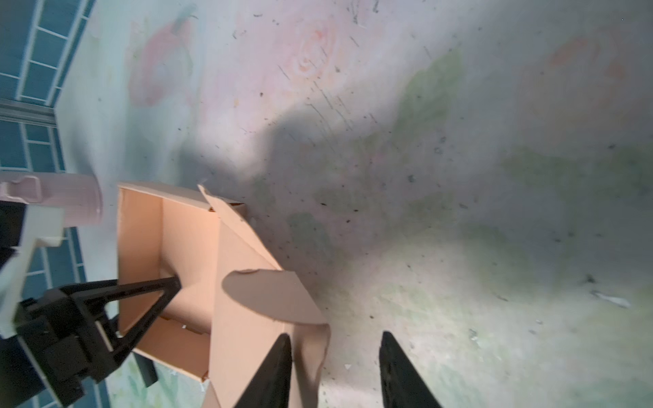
In the direction the gripper is pointing, how far off is the paper box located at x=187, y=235?
13.3 cm
Relative to my gripper, is the paper box on the left or the right?
left
